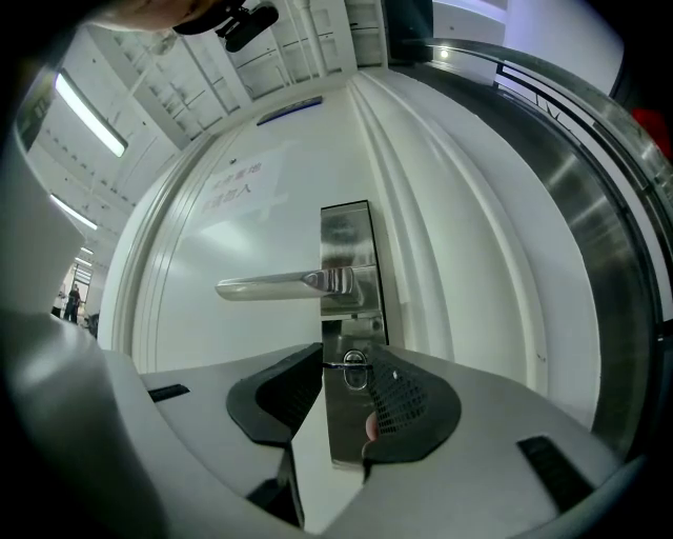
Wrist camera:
Query: Does point x=408, y=161 sit beyond the 3 inches mark from the camera? (Y/N)
Result: Y
Query: Does point x=390, y=163 sit beyond the 3.8 inches mark from the camera? (Y/N)
Result: Y
Query: Does point x=459, y=200 sit beyond the 12 inches mark from the camera? (Y/N)
Result: N
Query: Does point x=245, y=203 sit beyond the 6 inches mark from the camera? (Y/N)
Result: Y
Query: Does point x=468, y=250 sit beyond the 2 inches mark from the camera? (Y/N)
Result: Y
Query: Does point x=286, y=198 sit beyond the 4 inches mark from the camera? (Y/N)
Result: Y
Query: Checking: how far is point x=317, y=364 from my camera right now?
Result: 3.6 inches
Query: Using depth, how far is point x=245, y=203 from point x=286, y=198?
Result: 4.1 inches
